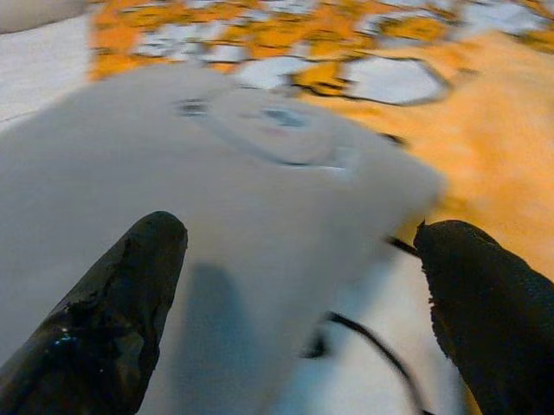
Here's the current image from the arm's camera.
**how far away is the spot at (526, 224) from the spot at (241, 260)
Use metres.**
0.171 metres

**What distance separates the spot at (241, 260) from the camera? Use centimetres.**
12.4 centimetres

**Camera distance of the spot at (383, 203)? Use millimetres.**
168 millimetres

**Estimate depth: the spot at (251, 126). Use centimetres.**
17.6 centimetres

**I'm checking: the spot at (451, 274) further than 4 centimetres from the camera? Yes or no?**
yes

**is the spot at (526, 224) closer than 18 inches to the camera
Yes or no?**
yes

